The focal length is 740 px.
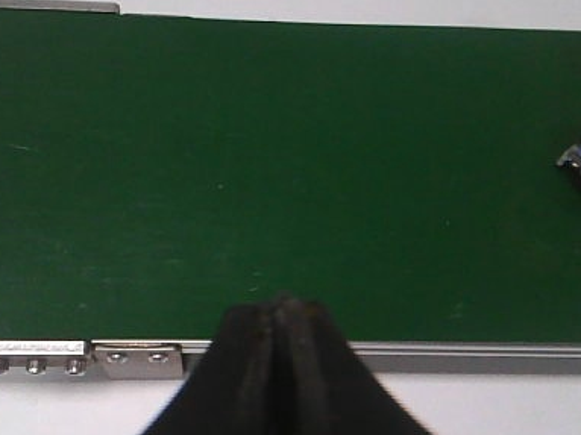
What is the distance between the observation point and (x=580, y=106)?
1.114ft

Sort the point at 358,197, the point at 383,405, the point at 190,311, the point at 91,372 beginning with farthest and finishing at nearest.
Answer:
the point at 91,372 > the point at 358,197 > the point at 190,311 > the point at 383,405

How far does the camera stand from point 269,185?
0.312m

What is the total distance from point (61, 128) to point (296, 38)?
112 millimetres

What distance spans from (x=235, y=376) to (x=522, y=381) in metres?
0.302

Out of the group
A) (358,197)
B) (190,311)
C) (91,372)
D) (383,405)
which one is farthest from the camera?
(91,372)

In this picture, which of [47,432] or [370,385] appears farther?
[47,432]

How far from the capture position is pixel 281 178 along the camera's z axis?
314 mm

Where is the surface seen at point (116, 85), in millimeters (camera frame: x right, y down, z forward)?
(-76, -58, 322)

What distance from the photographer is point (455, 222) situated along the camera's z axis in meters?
0.313

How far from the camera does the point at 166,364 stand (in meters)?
0.312

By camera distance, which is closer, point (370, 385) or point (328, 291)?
point (370, 385)

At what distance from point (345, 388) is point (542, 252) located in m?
0.245

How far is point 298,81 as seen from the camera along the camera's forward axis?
331 mm

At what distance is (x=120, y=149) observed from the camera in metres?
0.311

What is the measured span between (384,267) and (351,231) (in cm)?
2.0

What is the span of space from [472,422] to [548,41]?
181 mm

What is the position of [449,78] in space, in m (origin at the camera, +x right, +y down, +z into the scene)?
(0.072, -0.064, 0.339)

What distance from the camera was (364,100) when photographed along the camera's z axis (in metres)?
0.331

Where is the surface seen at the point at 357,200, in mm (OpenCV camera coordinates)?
(28, -7, 313)

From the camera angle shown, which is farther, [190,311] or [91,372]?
[91,372]

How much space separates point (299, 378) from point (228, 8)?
0.359 meters

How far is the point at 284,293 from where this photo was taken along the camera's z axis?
296mm
